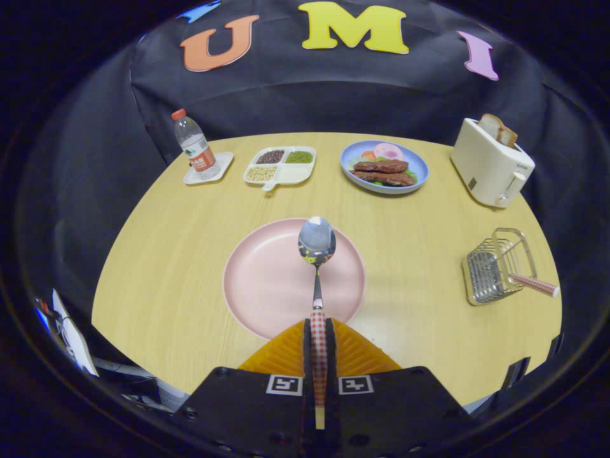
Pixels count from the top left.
What's the distance from my viewpoint to the round pink plate located at <265, 286> in meters? Use a full sentence.
Answer: The estimated depth of the round pink plate located at <265, 286> from the camera is 0.283 meters.
Point <415, 359> and point <223, 121>: which is further from the camera? Use a full sentence.
Answer: Looking at point <415, 359> and point <223, 121>, the one further back is point <223, 121>.
Compare the depth of point <416, 236> and point <183, 152>; which is closer to the camera? Use a full sentence.
Answer: Looking at point <416, 236> and point <183, 152>, what sits nearer the lens is point <416, 236>.
What is the true 3D distance from point <416, 236> to the round pink plate located at <265, 286> in meters? Use a full sentence.
Answer: The actual distance between point <416, 236> and the round pink plate located at <265, 286> is close to 0.265 meters.
Could you estimate how far point <197, 347> is from the camera in meters? Use a full sentence.
Answer: The depth of point <197, 347> is 0.229 meters.
Estimate how far from the lens point <356, 360> is. In meters, please. Use a full sentence.
Answer: Looking through the camera, point <356, 360> is about 0.079 meters away.
